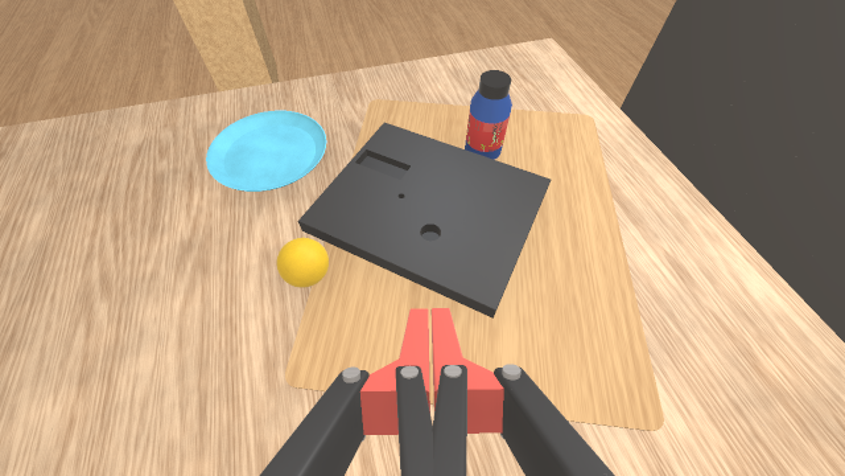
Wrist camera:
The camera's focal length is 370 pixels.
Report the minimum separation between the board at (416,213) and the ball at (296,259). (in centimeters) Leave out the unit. 1.5
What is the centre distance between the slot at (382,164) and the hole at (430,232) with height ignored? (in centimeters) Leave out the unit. 10.1
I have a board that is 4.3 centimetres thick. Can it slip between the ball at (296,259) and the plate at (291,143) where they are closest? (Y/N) Y
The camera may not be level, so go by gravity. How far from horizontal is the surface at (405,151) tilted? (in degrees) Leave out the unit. 0
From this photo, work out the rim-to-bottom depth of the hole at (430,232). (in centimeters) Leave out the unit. 1.3
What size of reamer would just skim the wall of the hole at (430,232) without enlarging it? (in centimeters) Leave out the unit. 2.0
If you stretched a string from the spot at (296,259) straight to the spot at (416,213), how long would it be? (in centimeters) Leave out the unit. 11.9
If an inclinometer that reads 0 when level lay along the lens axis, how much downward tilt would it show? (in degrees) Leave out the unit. 56
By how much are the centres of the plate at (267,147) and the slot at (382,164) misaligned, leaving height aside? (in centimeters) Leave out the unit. 13.5
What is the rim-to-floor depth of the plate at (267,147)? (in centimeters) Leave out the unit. 1.0
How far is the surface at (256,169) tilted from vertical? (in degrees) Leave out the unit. 90
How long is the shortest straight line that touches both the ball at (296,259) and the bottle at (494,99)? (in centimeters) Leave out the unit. 19.8
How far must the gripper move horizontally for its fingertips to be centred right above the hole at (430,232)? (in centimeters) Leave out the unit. 14.7
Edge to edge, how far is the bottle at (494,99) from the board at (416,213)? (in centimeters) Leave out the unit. 0.7
